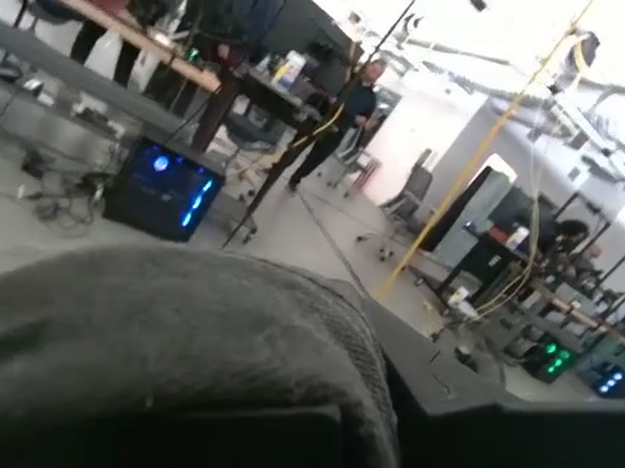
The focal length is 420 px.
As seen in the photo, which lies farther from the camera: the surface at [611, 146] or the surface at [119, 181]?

surface at [611, 146]

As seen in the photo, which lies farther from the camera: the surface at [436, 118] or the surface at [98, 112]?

surface at [436, 118]

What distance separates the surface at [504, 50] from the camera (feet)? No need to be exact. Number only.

14

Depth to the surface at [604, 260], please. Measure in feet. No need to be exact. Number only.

15

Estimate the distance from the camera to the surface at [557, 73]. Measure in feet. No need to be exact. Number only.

14

